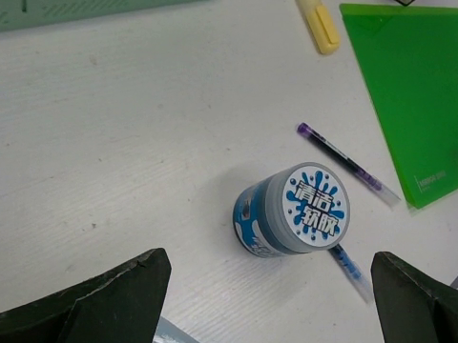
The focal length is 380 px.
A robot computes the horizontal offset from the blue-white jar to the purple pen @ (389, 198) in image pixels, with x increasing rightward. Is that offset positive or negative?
positive
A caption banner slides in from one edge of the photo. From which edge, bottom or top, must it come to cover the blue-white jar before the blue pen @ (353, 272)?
top
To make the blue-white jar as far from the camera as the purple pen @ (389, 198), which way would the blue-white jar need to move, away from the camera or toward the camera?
away from the camera
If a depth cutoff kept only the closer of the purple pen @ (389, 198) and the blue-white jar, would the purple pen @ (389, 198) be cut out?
yes
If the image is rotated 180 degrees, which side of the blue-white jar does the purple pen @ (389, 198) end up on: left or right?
left
